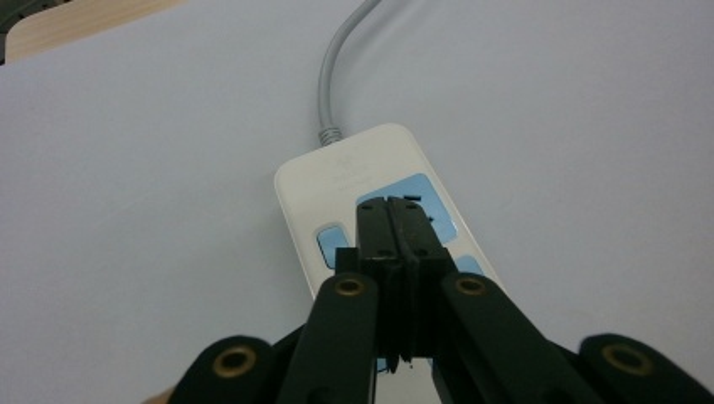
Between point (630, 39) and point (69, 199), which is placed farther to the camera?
point (630, 39)

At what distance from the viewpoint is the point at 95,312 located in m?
0.182

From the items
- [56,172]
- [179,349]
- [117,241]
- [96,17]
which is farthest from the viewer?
[96,17]

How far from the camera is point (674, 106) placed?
0.688 feet

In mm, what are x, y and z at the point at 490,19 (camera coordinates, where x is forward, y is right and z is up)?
(252, 93, 127)

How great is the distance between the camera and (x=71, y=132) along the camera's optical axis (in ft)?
0.776

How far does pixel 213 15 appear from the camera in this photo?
10.90 inches

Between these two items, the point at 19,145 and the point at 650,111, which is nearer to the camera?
the point at 650,111

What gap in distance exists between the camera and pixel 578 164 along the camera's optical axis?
0.198 metres

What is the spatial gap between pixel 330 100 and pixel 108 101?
153 mm

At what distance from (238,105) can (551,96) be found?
0.194 m

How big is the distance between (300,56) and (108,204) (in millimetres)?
151

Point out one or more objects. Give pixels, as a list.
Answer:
- small blue button (334, 243)

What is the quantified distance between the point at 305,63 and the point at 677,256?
23.4cm

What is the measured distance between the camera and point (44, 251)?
7.84 inches

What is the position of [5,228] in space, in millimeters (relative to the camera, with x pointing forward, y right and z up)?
(208, -201, -15)

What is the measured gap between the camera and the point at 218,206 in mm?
202

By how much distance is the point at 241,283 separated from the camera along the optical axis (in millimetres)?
182
